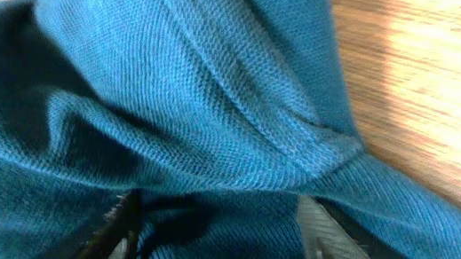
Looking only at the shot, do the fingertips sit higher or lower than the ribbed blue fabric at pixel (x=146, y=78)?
The fingertips are lower in the shot.
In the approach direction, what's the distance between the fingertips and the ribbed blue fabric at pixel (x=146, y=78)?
Looks like 9 mm.
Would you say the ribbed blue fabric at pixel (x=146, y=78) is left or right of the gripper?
It's left for the ribbed blue fabric at pixel (x=146, y=78).
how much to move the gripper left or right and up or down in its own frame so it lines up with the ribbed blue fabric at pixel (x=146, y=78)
In gripper coordinates, pointing the fingers straight at the ribbed blue fabric at pixel (x=146, y=78) calls for a shift of 24 mm to the left and 41 mm up.
